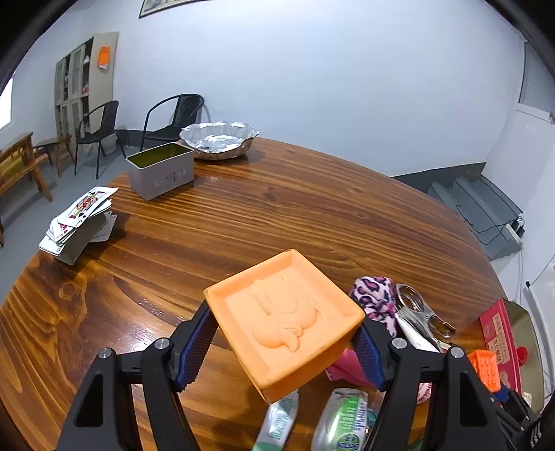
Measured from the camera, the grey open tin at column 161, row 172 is 28.4 cm away.
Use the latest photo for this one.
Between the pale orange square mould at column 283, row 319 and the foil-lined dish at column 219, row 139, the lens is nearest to the pale orange square mould.
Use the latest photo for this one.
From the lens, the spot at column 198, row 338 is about 7.9 cm away.
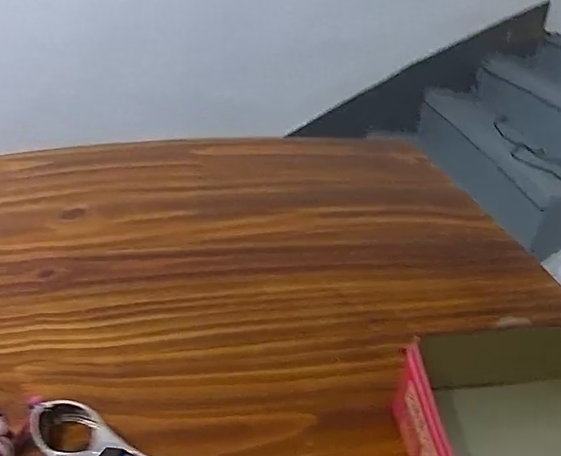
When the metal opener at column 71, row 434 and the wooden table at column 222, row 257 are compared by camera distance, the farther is the wooden table.
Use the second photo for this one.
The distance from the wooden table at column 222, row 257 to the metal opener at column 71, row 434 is 21.9 cm.
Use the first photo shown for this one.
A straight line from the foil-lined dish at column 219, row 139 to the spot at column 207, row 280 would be 45.0 cm long.
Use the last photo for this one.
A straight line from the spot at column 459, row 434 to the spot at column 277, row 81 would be 168.3 cm long.
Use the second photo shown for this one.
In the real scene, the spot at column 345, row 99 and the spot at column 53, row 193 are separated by 149.4 cm, point to point.
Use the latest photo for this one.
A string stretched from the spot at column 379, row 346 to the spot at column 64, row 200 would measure 38.6 cm.
